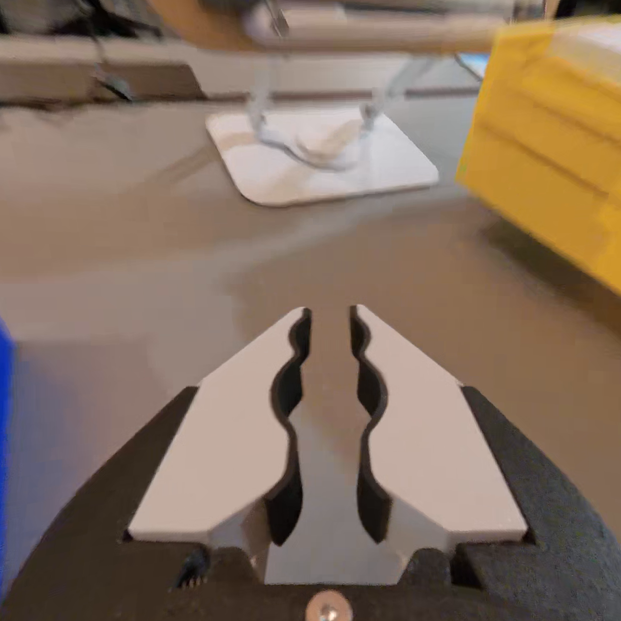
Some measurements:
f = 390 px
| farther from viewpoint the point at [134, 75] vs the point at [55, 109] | The point at [134, 75]. |
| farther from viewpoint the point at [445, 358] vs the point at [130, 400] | The point at [445, 358]. |
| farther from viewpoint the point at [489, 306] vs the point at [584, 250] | The point at [489, 306]. |
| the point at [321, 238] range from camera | 0.36 meters. |
